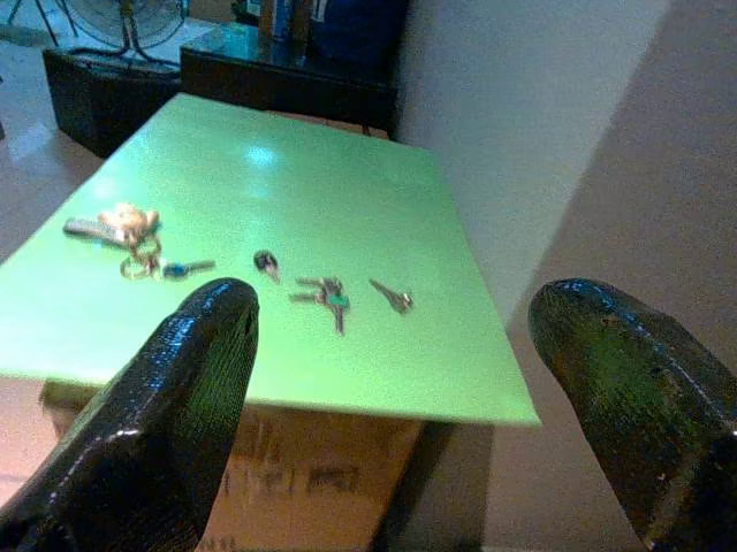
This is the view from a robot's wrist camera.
Q: Tell me how far into the scene the single loose key near x=394, y=299 sits, measured from the camera. [centimetres]
A: 47.5
Q: Report the depth value at the small dark key near x=267, y=263. [centimetres]
A: 46.7
Q: Estimate the camera's range to the green tag near x=340, y=301. [centimetres]
A: 45.2
Q: Find the distance between the pale fob near x=126, y=231 and the camera. [centimetres]
A: 43.6
Q: Please tell me the depth of the surface at x=317, y=17 as seen from the camera. [centimetres]
A: 123.3
Q: How far does the surface at x=613, y=305 lie from the point of view of this shot (centimetres)?
A: 8.1
